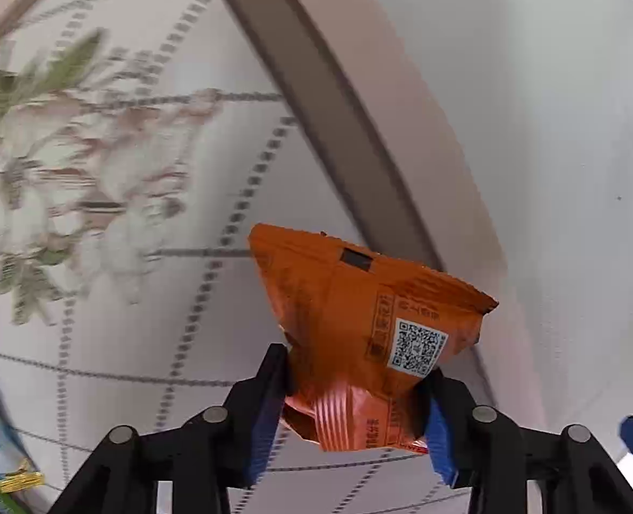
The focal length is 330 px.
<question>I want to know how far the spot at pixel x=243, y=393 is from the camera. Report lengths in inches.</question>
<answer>Approx. 3.4 inches</answer>
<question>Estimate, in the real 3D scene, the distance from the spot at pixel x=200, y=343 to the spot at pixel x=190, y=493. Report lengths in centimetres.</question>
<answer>Approx. 6.4 centimetres</answer>
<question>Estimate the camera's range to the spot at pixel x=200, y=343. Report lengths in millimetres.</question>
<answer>Approx. 109 millimetres</answer>
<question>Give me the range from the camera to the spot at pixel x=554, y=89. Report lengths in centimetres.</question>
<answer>Approx. 10.2 centimetres</answer>
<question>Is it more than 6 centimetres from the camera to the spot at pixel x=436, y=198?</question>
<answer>Yep</answer>
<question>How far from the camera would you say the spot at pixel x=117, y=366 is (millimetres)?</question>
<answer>Approx. 108 millimetres</answer>
